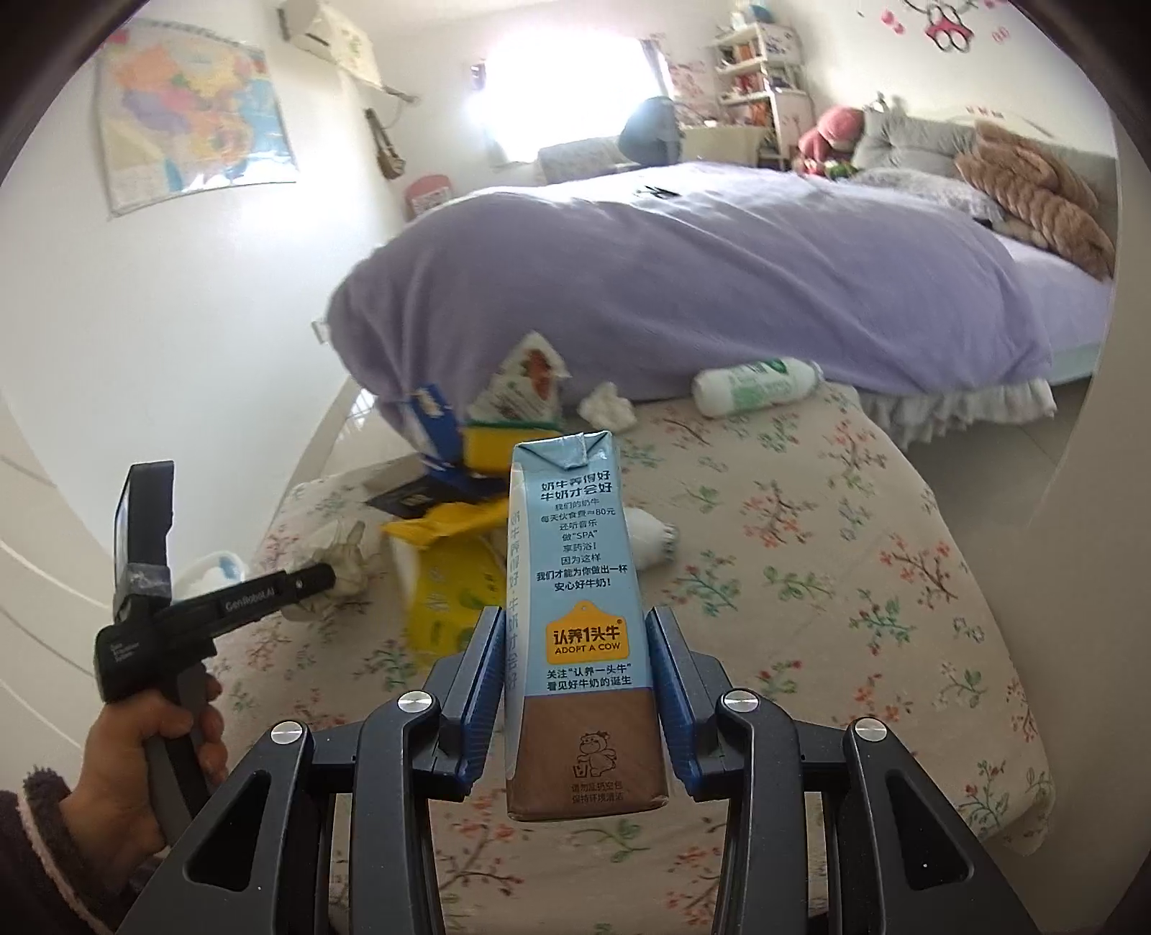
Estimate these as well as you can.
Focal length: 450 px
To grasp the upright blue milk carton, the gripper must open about 1.3 in.
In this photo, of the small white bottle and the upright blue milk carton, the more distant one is the small white bottle.
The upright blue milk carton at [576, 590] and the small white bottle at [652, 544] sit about 5.9 in from each other.
